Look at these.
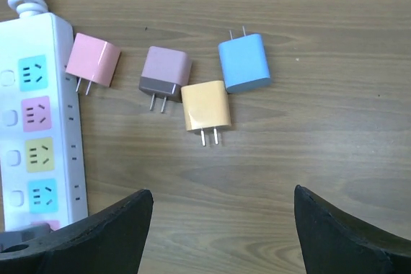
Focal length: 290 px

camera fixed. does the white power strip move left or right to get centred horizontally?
Right.
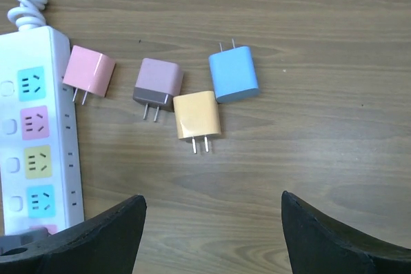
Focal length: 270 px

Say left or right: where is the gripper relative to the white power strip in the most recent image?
Right.
